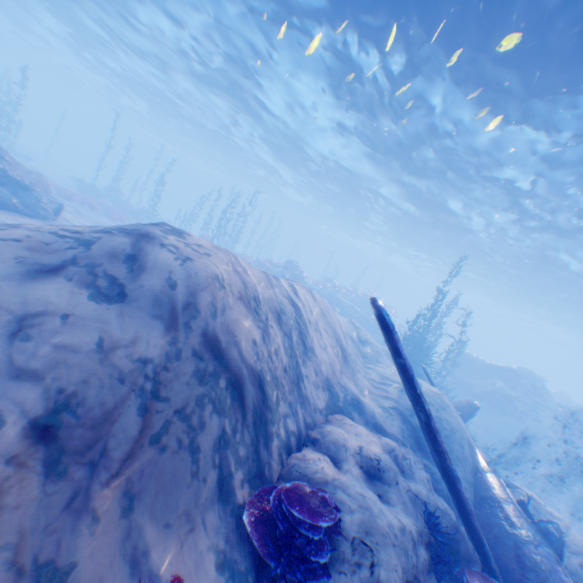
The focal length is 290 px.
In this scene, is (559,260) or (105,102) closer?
(559,260)

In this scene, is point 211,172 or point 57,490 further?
point 211,172

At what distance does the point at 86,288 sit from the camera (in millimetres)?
3525

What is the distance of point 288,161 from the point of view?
1228 inches

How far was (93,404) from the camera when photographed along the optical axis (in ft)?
9.68

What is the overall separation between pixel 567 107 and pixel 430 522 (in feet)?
43.8

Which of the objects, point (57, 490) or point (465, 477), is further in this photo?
point (465, 477)

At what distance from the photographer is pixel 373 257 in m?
67.9

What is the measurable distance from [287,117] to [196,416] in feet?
74.2

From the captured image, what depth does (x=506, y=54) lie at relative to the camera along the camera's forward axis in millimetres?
9258

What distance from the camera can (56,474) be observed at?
254 centimetres

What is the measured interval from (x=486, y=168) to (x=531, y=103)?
16.9 ft

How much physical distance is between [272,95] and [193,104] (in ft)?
45.8

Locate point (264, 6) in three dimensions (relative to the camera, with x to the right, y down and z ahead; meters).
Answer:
(-1.14, -12.08, 12.37)

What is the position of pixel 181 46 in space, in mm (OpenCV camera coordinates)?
(-7166, -16028, 19031)

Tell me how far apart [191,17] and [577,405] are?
43248 mm

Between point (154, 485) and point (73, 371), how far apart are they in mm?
1465

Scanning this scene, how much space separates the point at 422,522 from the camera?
5121 millimetres

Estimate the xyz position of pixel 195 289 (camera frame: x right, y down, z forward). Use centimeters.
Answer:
(-142, -3, 432)

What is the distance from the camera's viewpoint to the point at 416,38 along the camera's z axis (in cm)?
1028

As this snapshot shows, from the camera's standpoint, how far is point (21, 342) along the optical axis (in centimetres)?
283

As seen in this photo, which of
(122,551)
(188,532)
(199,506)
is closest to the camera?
(122,551)

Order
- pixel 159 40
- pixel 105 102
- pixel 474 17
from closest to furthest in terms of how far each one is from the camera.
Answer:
pixel 474 17 < pixel 159 40 < pixel 105 102
